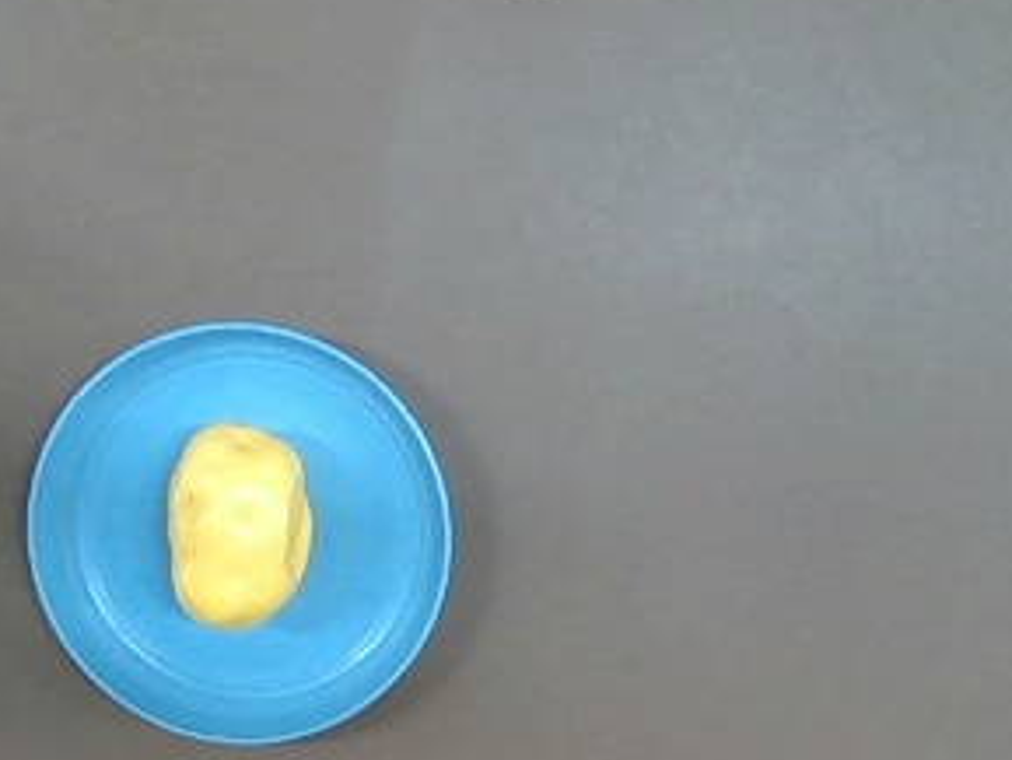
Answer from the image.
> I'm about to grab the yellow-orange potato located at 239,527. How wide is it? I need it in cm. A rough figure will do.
Around 6cm, I'd say.
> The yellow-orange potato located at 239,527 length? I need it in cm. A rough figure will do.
Around 9cm long.
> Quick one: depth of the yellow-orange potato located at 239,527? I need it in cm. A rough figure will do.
Estimated at 59cm.
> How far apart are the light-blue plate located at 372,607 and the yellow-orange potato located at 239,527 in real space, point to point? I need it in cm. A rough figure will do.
I get 8cm.
